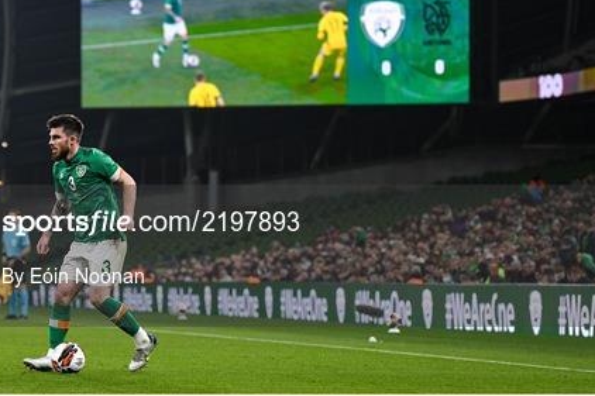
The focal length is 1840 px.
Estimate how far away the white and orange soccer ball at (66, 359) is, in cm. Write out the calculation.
Opposite edges: (50, 357), (85, 357)
Actual size ≈ 31.1 cm
Size in the image = 85 − 50 = 35 px
Distance = focal length × actual size ÷ size in the image = 1840 × 31.1 ÷ 35 = 1635.0 cm
